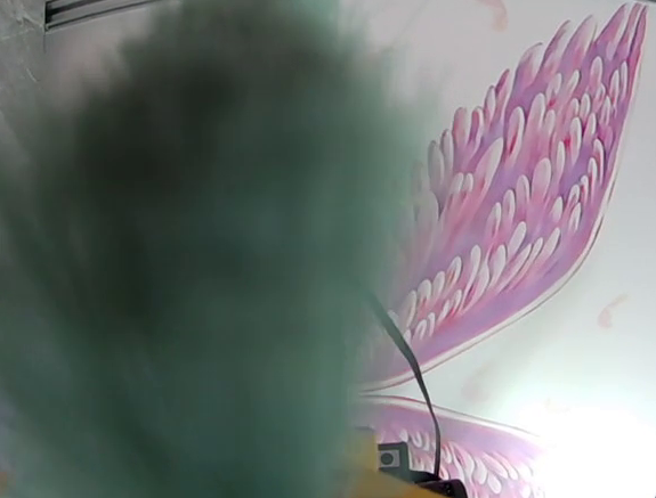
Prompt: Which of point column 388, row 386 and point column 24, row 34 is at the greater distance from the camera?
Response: point column 388, row 386

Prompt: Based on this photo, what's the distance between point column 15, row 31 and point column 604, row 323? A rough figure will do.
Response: 32 inches

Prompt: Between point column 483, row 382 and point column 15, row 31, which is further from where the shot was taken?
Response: point column 483, row 382

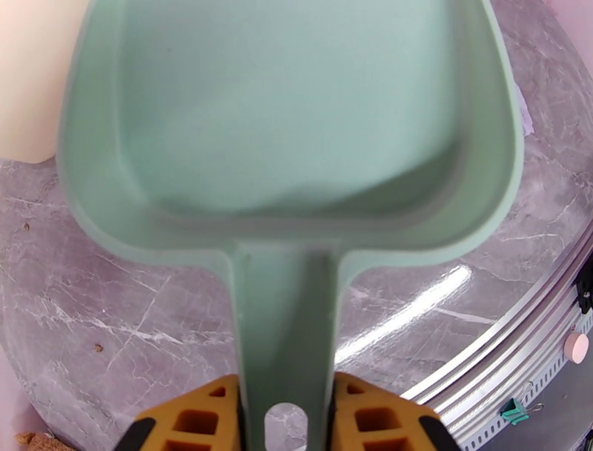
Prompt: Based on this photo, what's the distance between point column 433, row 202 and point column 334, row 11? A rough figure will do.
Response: 3 inches

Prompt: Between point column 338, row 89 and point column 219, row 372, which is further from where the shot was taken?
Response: point column 219, row 372

